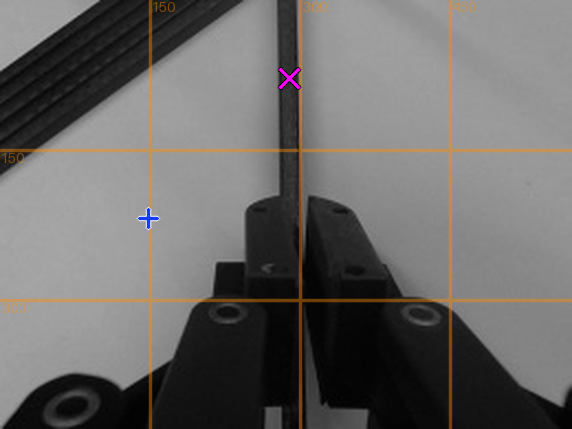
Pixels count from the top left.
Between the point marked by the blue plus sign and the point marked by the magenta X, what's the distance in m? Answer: About 0.057 meters apart.
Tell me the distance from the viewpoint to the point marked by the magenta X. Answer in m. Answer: 0.139 meters, roughly.
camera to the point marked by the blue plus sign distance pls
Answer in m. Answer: About 0.126 meters from the camera.
